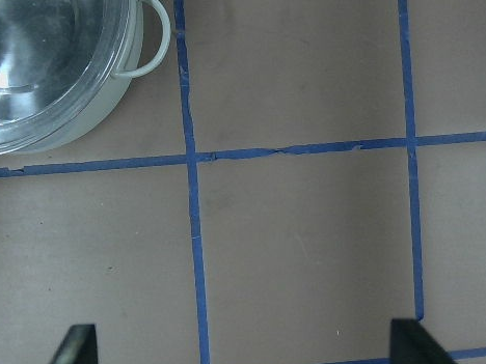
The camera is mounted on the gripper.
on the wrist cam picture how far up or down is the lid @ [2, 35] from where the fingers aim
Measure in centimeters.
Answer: up by 13.8
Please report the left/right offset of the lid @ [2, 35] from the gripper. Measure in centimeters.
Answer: left by 19.9
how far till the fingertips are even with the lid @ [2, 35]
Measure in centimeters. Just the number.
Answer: 30.0
